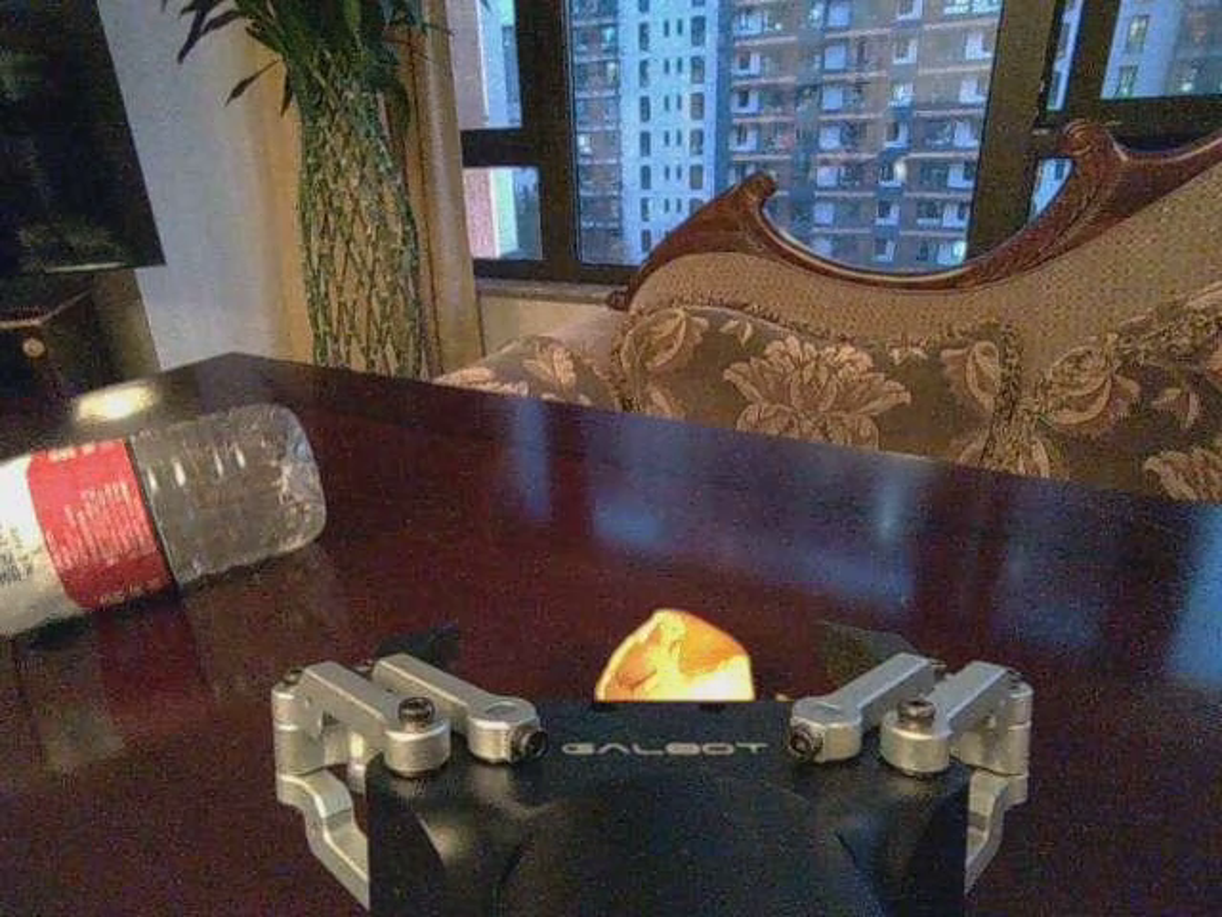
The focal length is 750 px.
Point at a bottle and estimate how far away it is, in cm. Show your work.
Location: (117, 520)
Endpoints: (128, 440), (169, 587)
Apparent span = sqrt((169 - 128)^2 + (587 - 440)^2) = 153 px
True span: about 5.7 cm
Depth = focal length * true span / apparent span = 750 * 5.7 / 153 = 27.9 cm
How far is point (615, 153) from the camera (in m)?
2.176
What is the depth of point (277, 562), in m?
0.310
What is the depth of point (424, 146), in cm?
209.5
